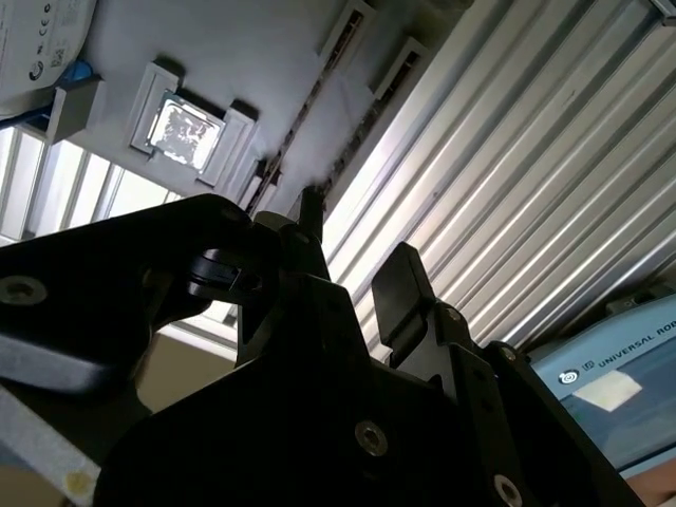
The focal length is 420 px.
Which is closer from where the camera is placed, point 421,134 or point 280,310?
point 280,310

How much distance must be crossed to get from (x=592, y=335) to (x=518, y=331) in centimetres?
5.8

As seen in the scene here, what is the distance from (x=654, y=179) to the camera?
294mm

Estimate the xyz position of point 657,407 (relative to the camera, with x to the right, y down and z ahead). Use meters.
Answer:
(0.290, 0.140, 0.373)

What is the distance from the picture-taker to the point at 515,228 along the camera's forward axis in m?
0.31

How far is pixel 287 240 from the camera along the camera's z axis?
0.11m

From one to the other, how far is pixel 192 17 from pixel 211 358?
0.888 ft

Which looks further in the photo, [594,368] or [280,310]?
[594,368]

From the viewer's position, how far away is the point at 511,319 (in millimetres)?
357

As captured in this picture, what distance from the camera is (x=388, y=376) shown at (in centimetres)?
8.7

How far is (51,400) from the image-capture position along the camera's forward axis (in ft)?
0.20

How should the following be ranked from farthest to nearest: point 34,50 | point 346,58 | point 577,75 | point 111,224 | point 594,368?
point 594,368
point 577,75
point 346,58
point 34,50
point 111,224

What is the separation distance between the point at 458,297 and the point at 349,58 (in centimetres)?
20.3

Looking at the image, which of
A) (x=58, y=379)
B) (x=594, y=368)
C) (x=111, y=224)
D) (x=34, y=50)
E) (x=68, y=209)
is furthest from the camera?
(x=594, y=368)

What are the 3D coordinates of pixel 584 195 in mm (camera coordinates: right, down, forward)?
(179, -41, 299)

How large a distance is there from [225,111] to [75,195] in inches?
4.94

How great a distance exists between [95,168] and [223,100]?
0.10 m

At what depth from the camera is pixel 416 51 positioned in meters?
0.22

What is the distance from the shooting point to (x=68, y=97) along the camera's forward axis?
21.4cm

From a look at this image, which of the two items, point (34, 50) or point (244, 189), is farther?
point (244, 189)

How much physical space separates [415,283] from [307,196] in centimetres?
4.8

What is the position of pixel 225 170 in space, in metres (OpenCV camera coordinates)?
(-0.070, -0.052, 0.262)

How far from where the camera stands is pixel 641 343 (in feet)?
1.07
